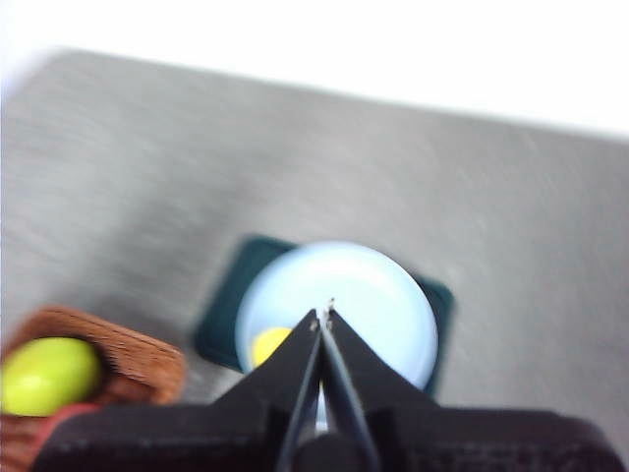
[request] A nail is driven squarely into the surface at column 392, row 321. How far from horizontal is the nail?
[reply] approx. 78 deg
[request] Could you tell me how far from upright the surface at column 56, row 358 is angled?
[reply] approx. 61 deg
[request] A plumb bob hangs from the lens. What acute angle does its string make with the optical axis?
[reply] approx. 34 deg
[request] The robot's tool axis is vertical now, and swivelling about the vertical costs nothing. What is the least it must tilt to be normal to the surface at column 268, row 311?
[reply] approx. 37 deg
